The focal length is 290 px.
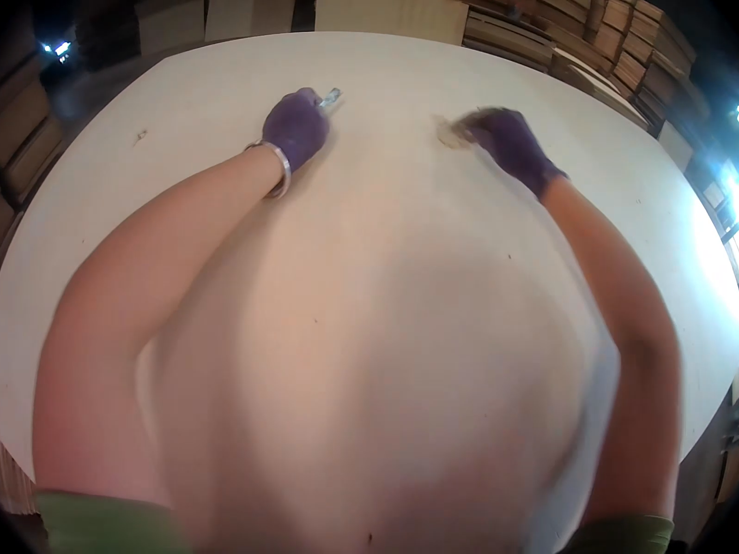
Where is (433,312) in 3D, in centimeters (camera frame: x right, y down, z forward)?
(5.3, 3.0, 23.1)

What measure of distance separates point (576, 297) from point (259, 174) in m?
0.342

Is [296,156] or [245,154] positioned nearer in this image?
[245,154]

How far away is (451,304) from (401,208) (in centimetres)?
11.2

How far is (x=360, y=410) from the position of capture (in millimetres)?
192

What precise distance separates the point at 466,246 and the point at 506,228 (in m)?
0.065

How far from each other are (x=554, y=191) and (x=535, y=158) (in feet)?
0.137

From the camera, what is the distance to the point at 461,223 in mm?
285

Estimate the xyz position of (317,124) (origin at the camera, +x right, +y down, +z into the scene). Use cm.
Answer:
(-5.4, -16.0, 26.5)

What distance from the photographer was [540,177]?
0.814 ft

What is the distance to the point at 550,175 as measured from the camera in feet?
0.787

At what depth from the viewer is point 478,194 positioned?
311 millimetres

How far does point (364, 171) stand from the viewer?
30.6 centimetres

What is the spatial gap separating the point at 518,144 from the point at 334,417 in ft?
1.058

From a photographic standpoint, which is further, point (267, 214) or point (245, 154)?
point (267, 214)

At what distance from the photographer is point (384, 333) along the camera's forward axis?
218 millimetres

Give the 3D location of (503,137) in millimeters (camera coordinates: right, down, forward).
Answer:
(156, -159, 273)

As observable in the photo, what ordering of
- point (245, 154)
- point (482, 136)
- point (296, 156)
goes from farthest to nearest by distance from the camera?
point (482, 136)
point (296, 156)
point (245, 154)

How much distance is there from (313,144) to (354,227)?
0.321ft

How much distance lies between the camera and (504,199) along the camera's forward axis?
1.033 ft

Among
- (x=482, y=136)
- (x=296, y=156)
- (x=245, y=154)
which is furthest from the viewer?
(x=482, y=136)

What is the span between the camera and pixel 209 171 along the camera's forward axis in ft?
0.602

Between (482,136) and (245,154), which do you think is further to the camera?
(482,136)
